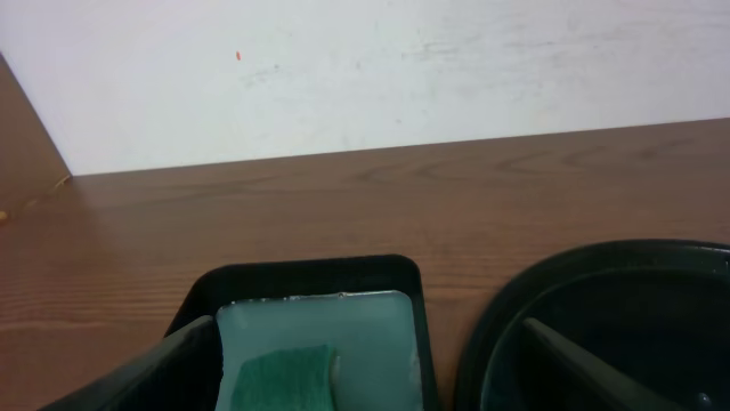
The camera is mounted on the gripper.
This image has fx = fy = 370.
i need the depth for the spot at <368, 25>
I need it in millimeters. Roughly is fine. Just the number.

517

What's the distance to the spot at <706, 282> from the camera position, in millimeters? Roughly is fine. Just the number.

299

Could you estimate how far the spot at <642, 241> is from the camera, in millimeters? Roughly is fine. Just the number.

328

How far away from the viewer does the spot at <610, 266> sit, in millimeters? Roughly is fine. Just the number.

318

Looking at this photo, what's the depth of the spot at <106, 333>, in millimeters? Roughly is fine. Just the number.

327

